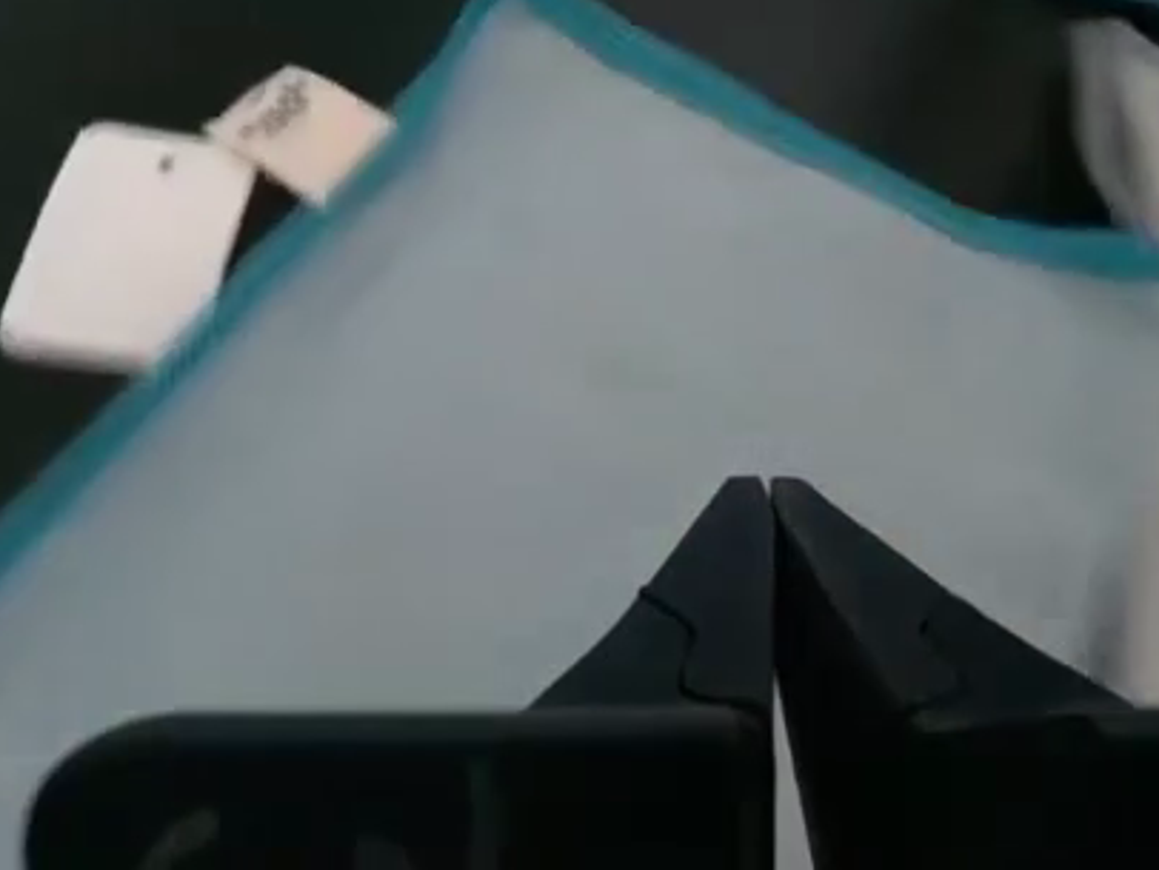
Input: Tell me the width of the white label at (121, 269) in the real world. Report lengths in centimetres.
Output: 3.7
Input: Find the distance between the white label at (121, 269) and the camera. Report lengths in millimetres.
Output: 175
